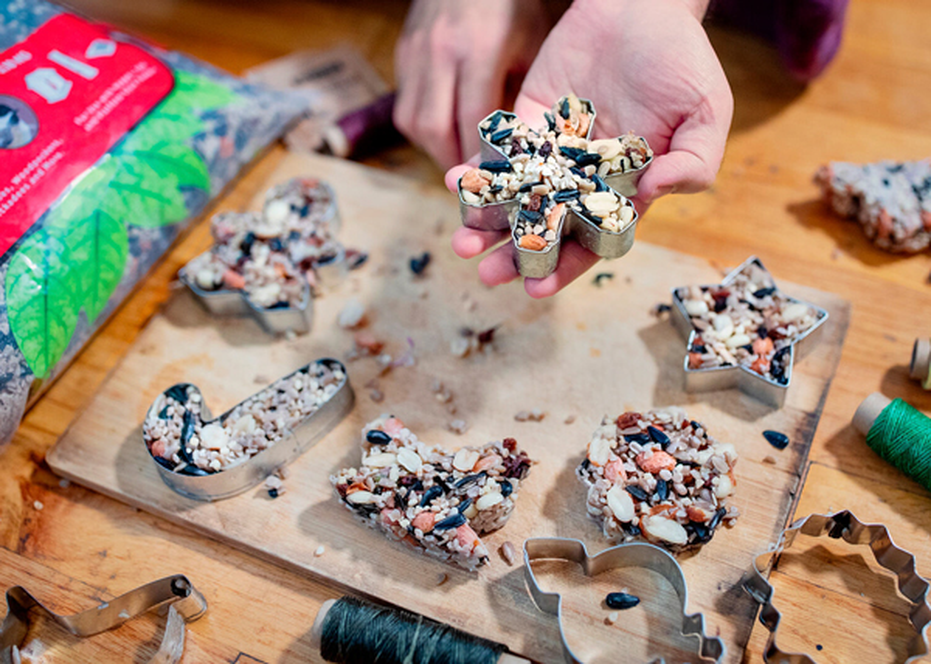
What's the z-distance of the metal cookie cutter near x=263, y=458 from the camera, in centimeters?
39.8 centimeters.
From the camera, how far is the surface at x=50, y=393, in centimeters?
44.9 centimeters.
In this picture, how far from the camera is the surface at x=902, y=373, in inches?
17.0 inches.
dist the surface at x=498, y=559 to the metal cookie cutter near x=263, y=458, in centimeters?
9.1 centimeters.
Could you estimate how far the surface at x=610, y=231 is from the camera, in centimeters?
36.7 centimeters.
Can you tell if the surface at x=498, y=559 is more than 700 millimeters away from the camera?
No.
